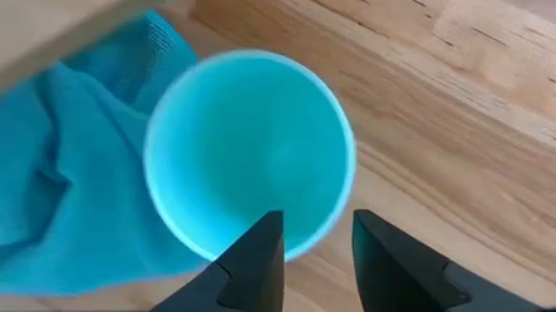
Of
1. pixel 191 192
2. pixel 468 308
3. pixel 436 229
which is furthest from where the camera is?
pixel 436 229

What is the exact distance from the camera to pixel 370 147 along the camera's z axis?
0.248m

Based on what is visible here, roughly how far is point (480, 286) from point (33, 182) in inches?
9.83

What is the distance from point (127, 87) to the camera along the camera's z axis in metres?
0.272

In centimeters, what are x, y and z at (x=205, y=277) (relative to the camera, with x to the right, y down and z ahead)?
(-1.2, 2.0, 6.8)

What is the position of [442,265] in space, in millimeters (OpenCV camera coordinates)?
(30, 20, 73)

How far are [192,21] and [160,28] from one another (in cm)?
2.2

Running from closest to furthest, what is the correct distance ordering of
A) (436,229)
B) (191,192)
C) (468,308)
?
(468,308) → (191,192) → (436,229)

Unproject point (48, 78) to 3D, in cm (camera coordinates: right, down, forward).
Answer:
(-14.2, -4.8, 25.1)

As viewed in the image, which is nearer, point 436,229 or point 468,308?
point 468,308

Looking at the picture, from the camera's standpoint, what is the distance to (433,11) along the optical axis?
0.239 metres

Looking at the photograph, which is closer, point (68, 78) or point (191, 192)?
point (191, 192)

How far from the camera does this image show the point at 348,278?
10.04 inches

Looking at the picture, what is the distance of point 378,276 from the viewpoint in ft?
0.275

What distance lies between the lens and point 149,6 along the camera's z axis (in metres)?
0.118

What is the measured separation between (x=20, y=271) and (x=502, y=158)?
0.986 feet

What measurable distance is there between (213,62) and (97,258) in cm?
17.1

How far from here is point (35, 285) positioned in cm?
25.9

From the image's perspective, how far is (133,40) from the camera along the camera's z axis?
27.2cm

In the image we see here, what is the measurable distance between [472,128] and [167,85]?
188 millimetres

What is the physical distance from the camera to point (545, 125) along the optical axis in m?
0.228

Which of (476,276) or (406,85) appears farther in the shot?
(406,85)

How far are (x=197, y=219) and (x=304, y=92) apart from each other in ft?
0.248
